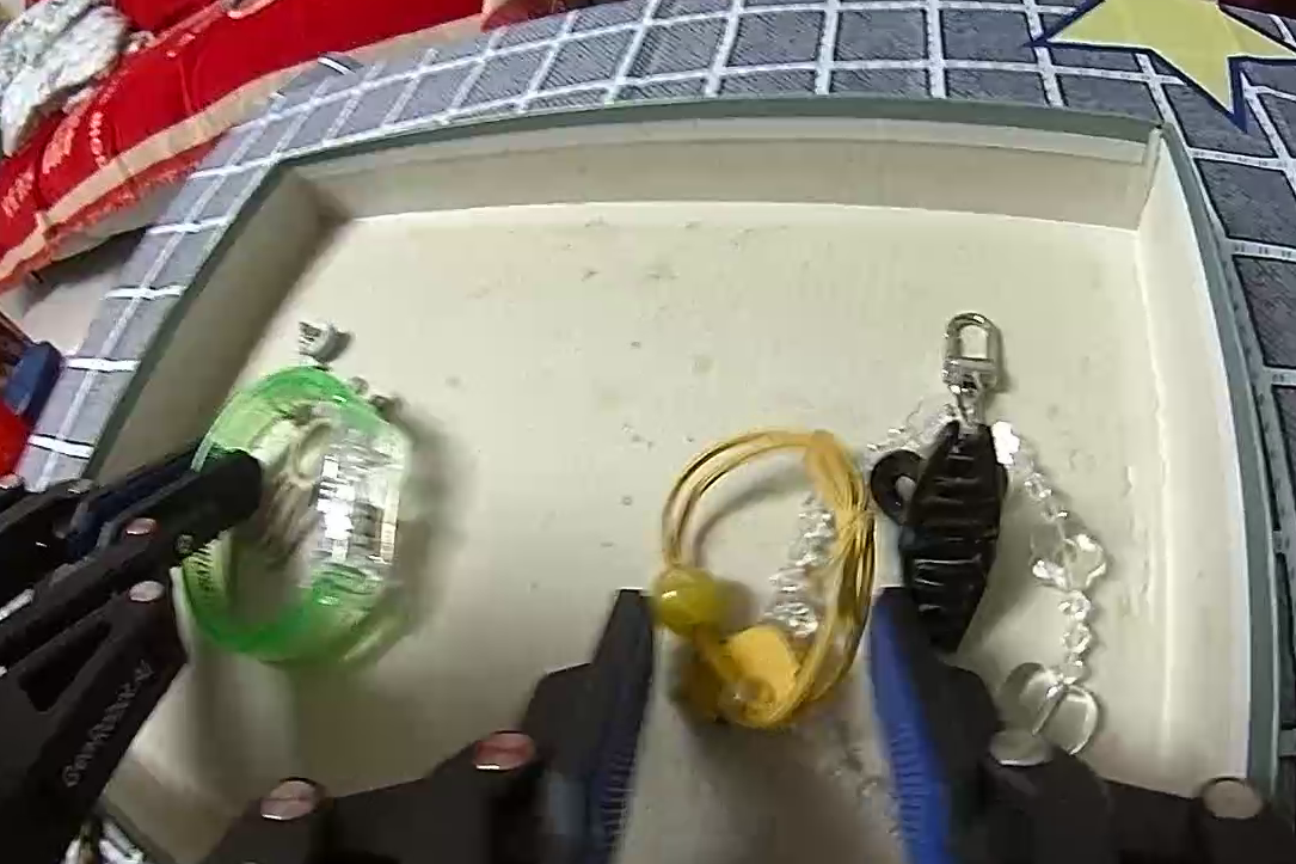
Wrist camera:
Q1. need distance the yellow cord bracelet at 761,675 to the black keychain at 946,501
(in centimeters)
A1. 4.5

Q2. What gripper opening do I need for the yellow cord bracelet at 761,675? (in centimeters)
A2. 3.9

